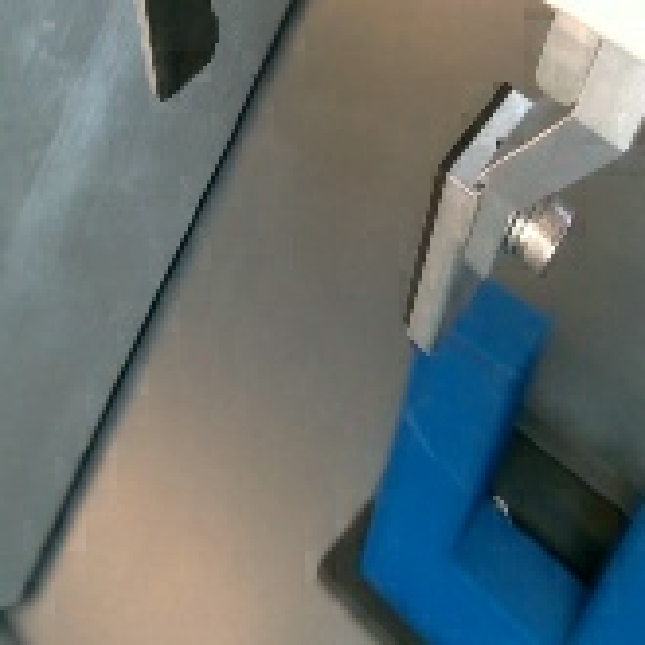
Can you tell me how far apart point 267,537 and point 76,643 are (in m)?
0.125

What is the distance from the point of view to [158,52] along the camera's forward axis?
151 millimetres

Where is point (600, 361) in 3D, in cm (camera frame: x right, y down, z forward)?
(11.2, 1.2, 25.9)

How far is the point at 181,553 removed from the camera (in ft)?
1.023

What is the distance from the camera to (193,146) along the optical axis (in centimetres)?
32.9

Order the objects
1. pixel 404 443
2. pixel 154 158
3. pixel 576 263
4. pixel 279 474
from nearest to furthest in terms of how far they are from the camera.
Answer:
pixel 404 443 < pixel 576 263 < pixel 279 474 < pixel 154 158

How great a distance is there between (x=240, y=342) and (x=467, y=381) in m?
0.156

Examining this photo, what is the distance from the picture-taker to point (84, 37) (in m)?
0.305

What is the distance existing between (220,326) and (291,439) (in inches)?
2.43

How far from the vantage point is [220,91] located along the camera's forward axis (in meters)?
0.329

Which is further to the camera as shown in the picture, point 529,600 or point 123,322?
point 123,322

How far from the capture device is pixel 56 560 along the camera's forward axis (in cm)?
33.9

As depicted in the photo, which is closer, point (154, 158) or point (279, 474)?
point (279, 474)

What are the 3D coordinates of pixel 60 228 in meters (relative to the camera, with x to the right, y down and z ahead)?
(-0.141, -0.038, 0.314)

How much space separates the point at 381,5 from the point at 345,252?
3.98 inches

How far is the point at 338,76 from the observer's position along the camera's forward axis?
1.057 feet

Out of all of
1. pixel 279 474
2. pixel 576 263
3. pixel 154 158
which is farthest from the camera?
pixel 154 158

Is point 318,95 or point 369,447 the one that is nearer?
point 369,447

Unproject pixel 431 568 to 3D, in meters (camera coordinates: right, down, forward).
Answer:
(0.038, 0.065, 0.222)

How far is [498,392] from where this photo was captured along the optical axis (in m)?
0.184

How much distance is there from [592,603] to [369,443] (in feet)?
0.379

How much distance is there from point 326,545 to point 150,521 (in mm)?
100

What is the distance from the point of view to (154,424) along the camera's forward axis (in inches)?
12.97
